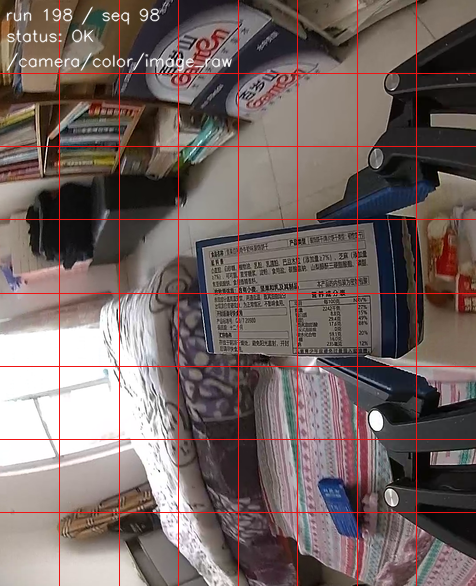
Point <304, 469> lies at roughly 44.3 cm from the camera.
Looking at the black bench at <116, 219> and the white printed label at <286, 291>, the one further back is the black bench.
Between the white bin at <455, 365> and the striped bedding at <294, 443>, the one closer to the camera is the white bin.
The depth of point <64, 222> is 139.3 cm.
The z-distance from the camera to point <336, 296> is 10.4 cm.
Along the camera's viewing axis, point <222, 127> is 75.5 cm out.
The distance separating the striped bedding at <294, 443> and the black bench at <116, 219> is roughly 113.9 cm.
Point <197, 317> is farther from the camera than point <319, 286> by 48.2 cm.
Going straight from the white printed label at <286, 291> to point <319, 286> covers 1.5 cm.
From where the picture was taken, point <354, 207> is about 8.6 cm away.
